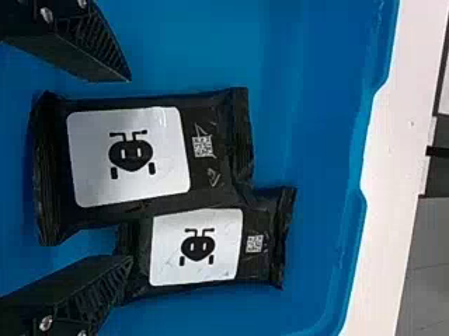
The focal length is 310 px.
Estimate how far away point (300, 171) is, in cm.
26.2
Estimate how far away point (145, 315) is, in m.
0.209
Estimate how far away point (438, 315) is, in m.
1.821
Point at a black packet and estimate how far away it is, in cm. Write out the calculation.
Position in the image: (159, 161)
Edge pixels: (33, 170), (252, 154)
Apparent size = √((252 − 33)² + (170 − 154)²) = 220 px
Real size ≈ 13.9 cm
Depth = focal length × real size ÷ apparent size = 310 × 13.9 ÷ 220 = 19.6 cm
